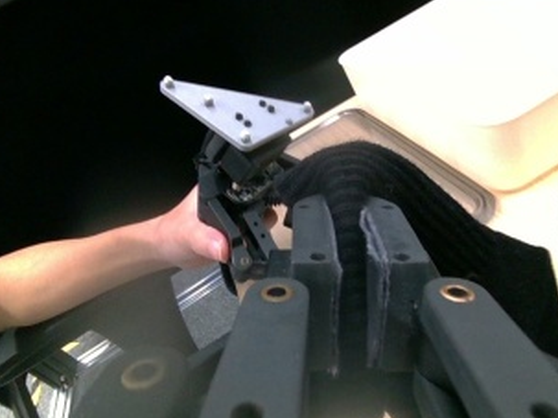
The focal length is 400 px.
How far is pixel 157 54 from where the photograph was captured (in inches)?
47.10

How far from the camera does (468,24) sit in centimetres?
49.3

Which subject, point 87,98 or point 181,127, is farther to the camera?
point 181,127

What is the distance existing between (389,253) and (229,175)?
20.1 centimetres

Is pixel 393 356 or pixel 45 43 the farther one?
pixel 45 43

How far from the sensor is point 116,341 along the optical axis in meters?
0.469

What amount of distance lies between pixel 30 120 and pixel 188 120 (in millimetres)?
439

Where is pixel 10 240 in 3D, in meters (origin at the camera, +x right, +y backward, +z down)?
(-0.856, -1.336, 0.100)

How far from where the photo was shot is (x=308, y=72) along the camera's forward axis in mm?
1354

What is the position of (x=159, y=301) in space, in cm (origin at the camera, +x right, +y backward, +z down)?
(-13.3, -45.9, 10.3)

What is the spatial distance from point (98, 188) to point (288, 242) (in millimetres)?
1114

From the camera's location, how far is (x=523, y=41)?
439mm

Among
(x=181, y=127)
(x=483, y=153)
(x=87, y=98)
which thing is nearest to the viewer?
(x=483, y=153)

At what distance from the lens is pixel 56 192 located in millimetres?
1305

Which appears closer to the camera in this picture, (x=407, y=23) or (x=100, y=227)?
(x=407, y=23)

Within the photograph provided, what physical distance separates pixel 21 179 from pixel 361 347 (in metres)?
1.418

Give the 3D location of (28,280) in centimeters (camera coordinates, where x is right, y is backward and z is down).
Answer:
(-24.7, -41.4, 7.1)

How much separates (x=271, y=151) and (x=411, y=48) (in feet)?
1.137

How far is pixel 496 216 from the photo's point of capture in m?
0.305

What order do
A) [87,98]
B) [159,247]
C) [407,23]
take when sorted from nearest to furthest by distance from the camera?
[159,247], [407,23], [87,98]

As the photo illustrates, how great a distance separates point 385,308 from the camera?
0.077 m

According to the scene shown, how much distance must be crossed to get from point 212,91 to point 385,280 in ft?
0.719

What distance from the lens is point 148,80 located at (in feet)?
4.013
